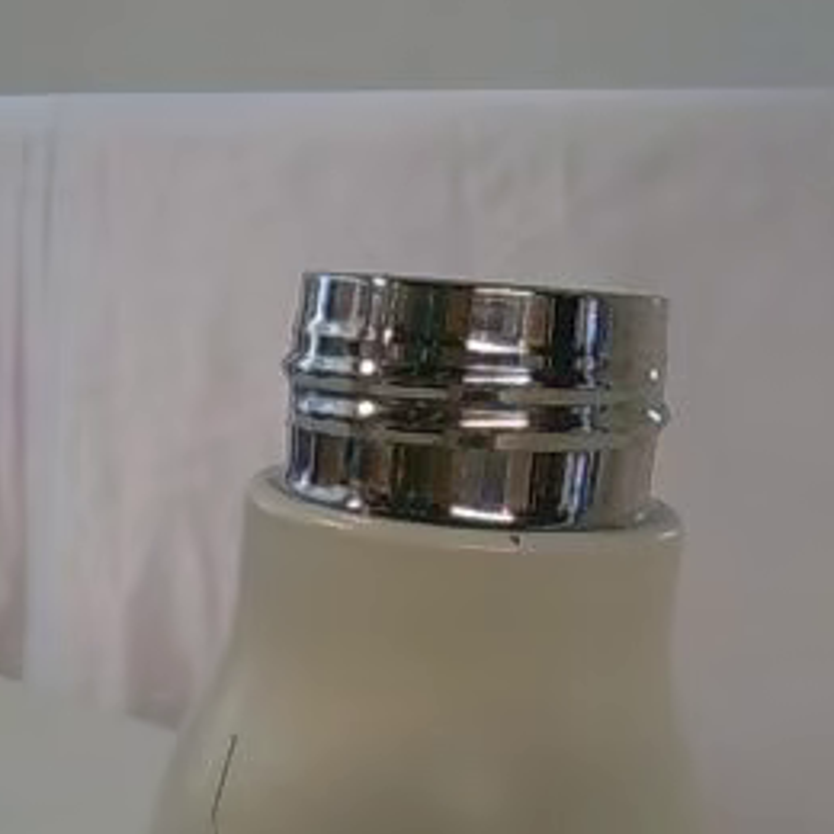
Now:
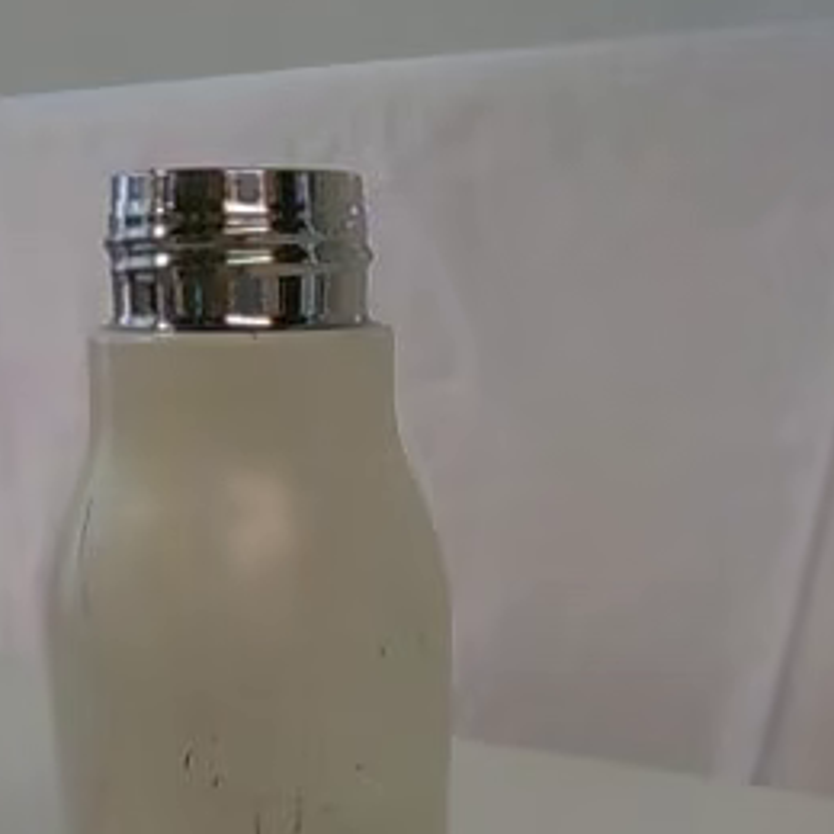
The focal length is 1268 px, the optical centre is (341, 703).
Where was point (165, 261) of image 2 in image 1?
[370, 411]
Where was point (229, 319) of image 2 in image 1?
[455, 509]
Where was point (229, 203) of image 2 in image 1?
[475, 339]
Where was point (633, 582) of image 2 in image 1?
[793, 702]
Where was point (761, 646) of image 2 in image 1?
out of view
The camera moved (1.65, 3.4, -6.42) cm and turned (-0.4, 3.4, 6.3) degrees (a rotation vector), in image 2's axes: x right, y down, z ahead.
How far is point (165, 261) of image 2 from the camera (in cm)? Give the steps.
Same point in image 1: (370, 411)
Lens distortion: small
With the camera's turn undone = (370, 411) rotated by (0.4, -3.4, -6.3) degrees = (262, 404)
Disparity in y = 404 − 261 = 143 px
Pixels from centre = 404 − 703 = -299 px
Depth = (focal length × move down − pixels from centre × move ahead) / disparity = (1268 × 3.4 − (-299) × (-6.42)) / 143 = (4311.2 − 1919.58) / 143 = 2391.62 / 143 = 16.7 cm
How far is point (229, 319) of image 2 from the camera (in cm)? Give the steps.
Same point in image 1: (455, 509)
Lens distortion: small
With the camera's turn undone = (455, 509) rotated by (0.4, -3.4, -6.3) degrees = (357, 493)
Disparity in y = 493 − 319 = 174 px
Pixels from centre = 493 − 703 = -210 px
Depth = (focal length × move down − pixels from centre × move ahead) / disparity = (1268 × 3.4 − (-210) × (-6.42)) / 174 = (4311.2 − 1348.2) / 174 = 2963 / 174 = 17.0 cm
